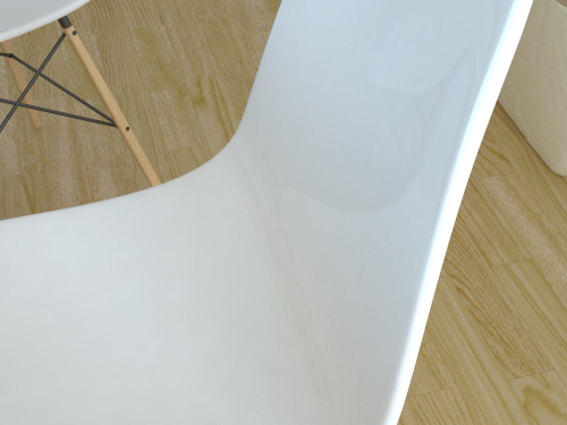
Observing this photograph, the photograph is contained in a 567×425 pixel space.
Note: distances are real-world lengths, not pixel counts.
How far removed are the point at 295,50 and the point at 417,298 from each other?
34cm

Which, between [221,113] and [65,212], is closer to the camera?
[65,212]

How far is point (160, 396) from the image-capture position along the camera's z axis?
0.88 meters

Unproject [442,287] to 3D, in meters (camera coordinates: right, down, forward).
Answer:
(0.26, 0.12, 1.62)

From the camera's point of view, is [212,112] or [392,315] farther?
[212,112]

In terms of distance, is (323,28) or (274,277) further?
(274,277)

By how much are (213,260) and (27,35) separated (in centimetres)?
138

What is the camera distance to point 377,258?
2.60ft

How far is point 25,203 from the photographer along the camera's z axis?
1.78 meters

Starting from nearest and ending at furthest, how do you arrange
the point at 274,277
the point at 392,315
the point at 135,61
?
the point at 392,315, the point at 274,277, the point at 135,61

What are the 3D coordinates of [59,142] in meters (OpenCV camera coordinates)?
(-0.42, -0.13, 1.92)

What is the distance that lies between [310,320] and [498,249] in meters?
0.86

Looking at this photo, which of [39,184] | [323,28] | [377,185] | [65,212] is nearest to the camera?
[377,185]

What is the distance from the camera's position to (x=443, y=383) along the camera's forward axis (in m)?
1.46

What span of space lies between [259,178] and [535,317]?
725 millimetres

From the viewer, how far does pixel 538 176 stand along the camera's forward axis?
6.03ft

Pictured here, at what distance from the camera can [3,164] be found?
187cm

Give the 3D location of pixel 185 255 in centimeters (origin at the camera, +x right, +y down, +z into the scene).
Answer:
(-10, 4, 100)

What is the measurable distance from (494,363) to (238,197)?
641 mm

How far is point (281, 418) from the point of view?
84 centimetres

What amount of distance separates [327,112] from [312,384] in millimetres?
240

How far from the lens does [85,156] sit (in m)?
1.88

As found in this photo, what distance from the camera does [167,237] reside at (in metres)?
1.02
